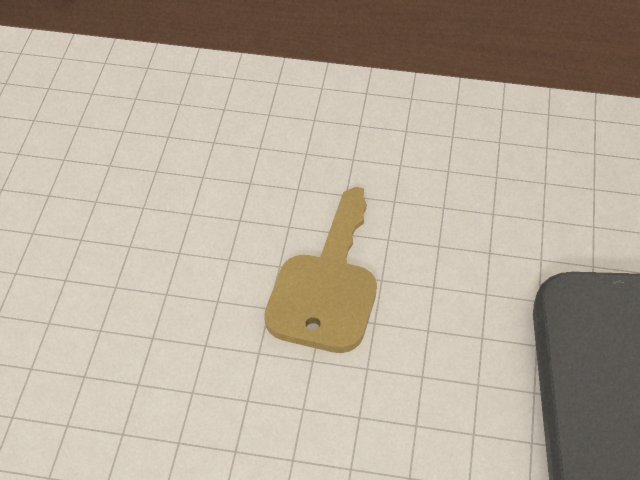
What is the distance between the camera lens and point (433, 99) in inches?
13.07

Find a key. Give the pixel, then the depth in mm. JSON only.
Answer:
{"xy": [325, 289], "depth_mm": 284}

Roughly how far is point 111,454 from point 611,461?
4.65 inches

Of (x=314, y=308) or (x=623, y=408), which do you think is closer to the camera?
(x=623, y=408)

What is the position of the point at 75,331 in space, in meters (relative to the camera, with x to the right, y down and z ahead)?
(-0.064, 0.024, 0.280)

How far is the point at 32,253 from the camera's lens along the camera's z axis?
29.6 cm

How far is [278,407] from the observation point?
26.6 cm

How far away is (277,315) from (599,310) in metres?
0.083

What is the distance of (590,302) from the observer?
27.5 cm

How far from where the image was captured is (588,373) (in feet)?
0.860

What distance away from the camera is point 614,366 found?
263 millimetres

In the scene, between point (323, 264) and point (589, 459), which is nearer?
point (589, 459)

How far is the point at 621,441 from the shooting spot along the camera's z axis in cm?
25.1

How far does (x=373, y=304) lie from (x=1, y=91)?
140 mm

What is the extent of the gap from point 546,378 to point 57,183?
0.490 feet

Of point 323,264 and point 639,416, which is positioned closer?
point 639,416

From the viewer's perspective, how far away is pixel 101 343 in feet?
0.910

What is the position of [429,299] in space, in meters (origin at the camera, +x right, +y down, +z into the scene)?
(0.029, 0.016, 0.286)
